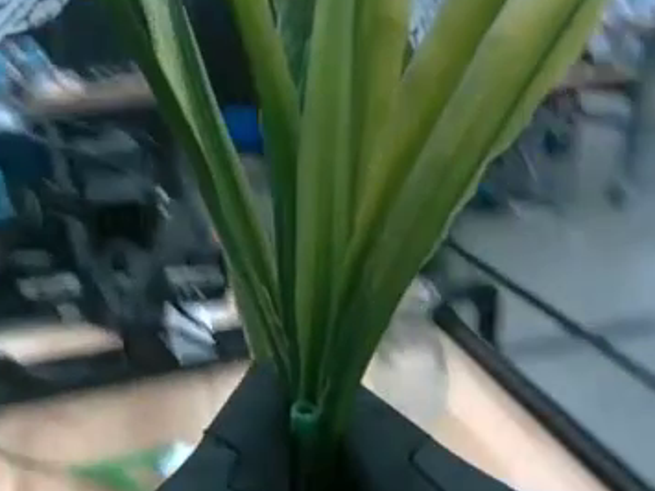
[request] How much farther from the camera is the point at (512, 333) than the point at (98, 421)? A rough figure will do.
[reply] 6 ft.
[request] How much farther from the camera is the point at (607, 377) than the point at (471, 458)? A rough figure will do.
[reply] 5 ft.
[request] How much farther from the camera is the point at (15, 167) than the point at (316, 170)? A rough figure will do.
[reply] 8 ft.
